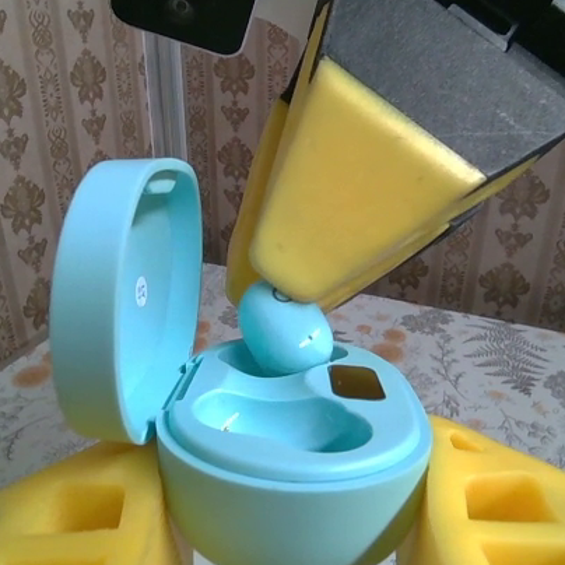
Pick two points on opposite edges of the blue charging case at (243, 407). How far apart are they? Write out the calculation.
Actual size ≈ 5.6 cm
Endpoints: (63, 230), (391, 553)
Apparent size = sqrt((391 - 63)^2 + (553 - 230)^2) = 460 px
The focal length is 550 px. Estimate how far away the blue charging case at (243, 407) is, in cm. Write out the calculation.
Depth = focal length * actual size / apparent size = 550 * 5.6 / 460 = 6.7 cm
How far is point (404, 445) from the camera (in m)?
0.07
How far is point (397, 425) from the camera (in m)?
0.07
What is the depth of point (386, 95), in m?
0.09
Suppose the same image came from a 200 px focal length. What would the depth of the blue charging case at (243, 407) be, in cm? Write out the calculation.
Depth = focal length * actual size / apparent size = 200 * 5.6 / 460 = 2.4 cm
